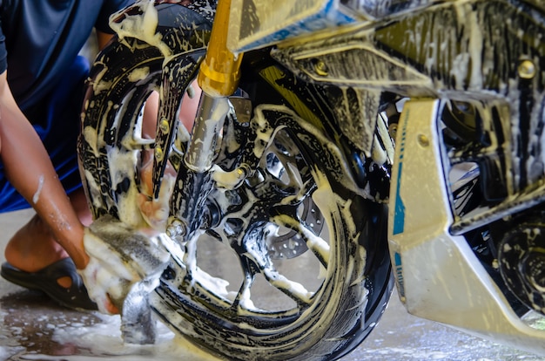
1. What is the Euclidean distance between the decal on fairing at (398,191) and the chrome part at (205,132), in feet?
1.2
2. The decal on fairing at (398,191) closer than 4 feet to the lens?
No.
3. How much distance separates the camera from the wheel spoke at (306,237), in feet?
6.0
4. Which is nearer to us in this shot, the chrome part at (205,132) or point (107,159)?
chrome part at (205,132)
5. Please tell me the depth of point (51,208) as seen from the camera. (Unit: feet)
6.8
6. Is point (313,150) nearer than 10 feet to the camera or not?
Yes.
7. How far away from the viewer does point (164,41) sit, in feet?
5.9
